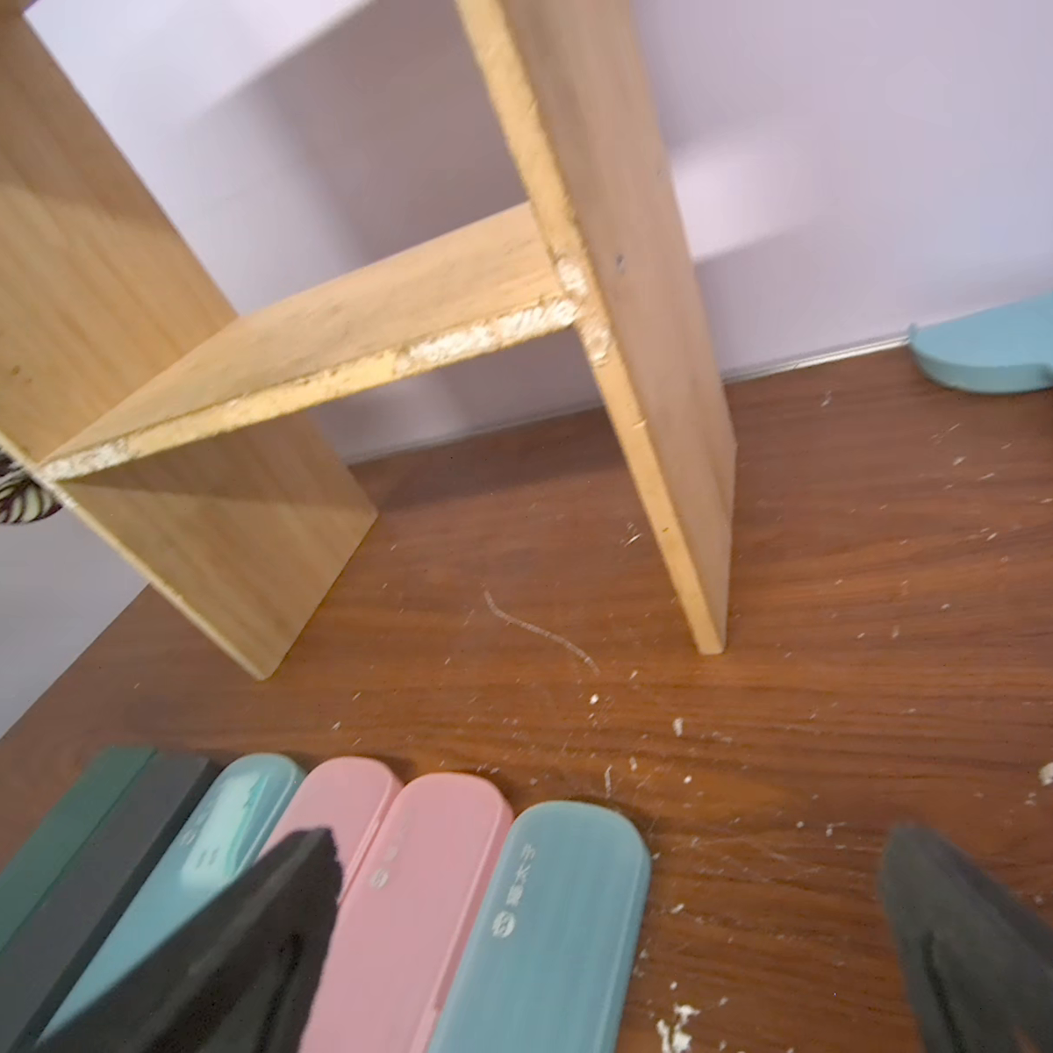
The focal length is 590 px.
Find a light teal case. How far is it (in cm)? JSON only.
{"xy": [550, 949], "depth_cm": 25.5}
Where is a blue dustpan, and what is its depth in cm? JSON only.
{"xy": [1029, 345], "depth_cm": 40.1}
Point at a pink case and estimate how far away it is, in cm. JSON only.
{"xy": [345, 795], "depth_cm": 36.5}
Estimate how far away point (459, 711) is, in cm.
40.0
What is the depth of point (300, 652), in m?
0.523
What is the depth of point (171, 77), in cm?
53.8
